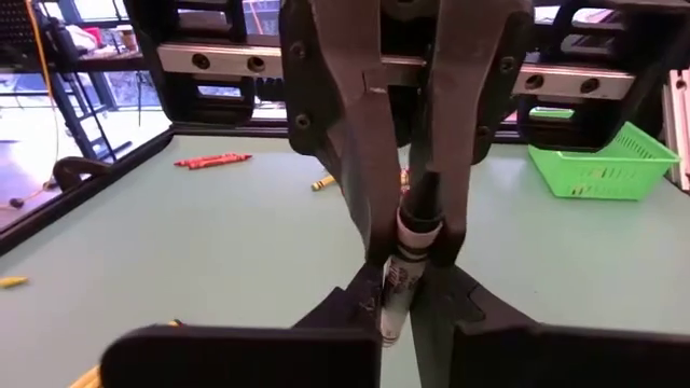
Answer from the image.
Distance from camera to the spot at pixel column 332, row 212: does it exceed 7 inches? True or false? true
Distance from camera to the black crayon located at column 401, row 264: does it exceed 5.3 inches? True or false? false
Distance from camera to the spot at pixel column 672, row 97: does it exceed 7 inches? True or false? true
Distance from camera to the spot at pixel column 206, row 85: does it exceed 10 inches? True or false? false
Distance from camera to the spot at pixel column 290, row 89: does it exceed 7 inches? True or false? false
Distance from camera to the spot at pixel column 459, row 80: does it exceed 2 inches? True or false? true
